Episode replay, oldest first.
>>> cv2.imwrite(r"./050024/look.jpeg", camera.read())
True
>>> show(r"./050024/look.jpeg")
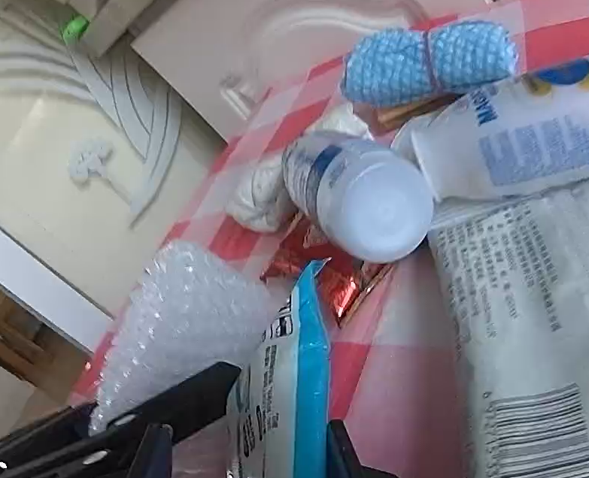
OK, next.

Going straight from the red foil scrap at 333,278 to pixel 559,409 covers 111 mm.
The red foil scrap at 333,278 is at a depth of 192 mm.
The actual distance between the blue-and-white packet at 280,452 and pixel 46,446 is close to 119 mm.
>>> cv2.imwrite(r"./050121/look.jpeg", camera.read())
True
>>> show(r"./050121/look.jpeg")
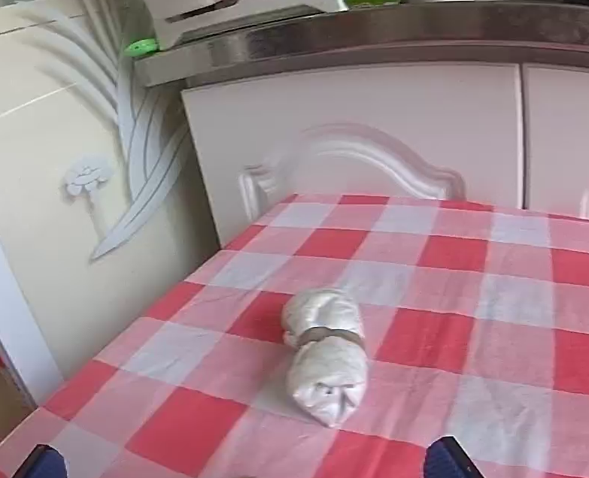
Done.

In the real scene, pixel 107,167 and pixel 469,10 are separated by 472 mm, point to point.
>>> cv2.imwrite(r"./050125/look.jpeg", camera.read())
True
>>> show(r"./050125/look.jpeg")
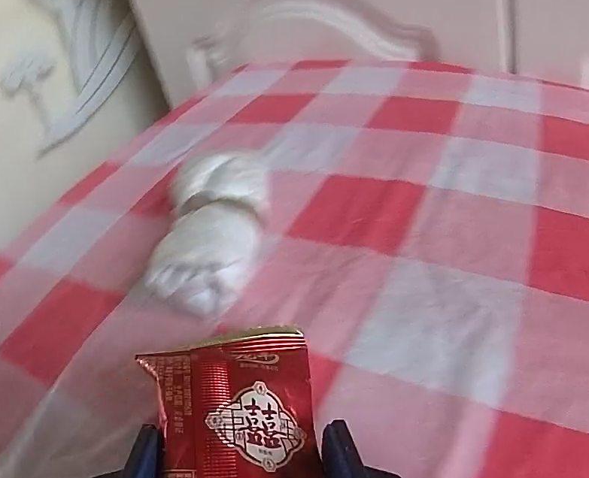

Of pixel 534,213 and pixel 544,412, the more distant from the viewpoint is pixel 534,213.
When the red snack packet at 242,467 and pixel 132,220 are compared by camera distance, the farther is pixel 132,220.
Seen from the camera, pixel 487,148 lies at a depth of 246 mm.
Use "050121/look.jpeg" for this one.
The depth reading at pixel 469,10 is 348 mm.
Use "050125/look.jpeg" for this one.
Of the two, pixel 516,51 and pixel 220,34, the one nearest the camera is pixel 516,51.
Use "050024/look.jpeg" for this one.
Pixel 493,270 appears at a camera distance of 138 mm.
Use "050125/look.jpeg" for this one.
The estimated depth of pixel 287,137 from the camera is 299 mm.
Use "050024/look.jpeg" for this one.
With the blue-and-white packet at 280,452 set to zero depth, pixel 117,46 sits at 494 mm.
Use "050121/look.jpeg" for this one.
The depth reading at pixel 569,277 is 310 mm.
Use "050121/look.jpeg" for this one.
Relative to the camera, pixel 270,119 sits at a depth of 524 mm.
